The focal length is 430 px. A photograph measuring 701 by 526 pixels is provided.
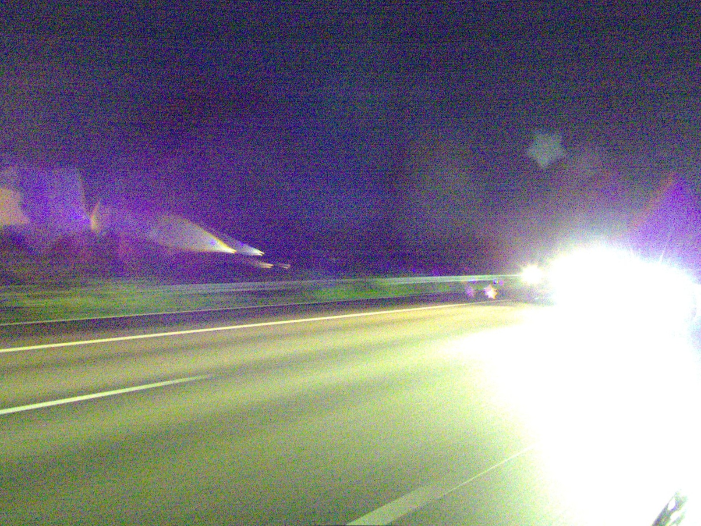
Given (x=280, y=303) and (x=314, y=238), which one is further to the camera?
(x=314, y=238)

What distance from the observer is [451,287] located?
75.1 feet

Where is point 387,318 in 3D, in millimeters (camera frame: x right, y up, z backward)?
(995, -1414, -11504)

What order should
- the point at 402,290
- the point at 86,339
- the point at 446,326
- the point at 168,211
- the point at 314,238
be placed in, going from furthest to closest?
the point at 314,238 > the point at 402,290 > the point at 168,211 > the point at 446,326 > the point at 86,339

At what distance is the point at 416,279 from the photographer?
2167 centimetres

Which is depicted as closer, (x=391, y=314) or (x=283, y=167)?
(x=391, y=314)

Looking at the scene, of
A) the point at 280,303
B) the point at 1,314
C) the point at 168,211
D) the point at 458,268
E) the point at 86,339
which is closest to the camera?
the point at 86,339

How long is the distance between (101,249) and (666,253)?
6485cm

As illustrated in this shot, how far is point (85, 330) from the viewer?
31.7ft

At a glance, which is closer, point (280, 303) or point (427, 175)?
point (280, 303)

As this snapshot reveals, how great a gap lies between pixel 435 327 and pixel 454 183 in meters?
20.0

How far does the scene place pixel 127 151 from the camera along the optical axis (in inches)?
728

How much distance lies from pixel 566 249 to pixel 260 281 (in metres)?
12.5

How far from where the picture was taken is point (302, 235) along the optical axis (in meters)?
21.4

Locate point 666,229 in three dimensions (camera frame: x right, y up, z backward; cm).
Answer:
(4948, 497, -6753)

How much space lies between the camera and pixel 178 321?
36.0 feet

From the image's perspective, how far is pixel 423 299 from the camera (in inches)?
686

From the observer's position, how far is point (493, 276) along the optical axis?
2604 cm

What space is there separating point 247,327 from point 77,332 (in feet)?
11.6

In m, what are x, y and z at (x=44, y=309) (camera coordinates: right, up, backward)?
(-8.04, -1.17, -11.54)

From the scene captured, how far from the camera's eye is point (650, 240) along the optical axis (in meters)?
67.8

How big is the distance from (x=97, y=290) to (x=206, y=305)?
3110 millimetres

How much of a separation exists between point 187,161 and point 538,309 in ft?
46.4
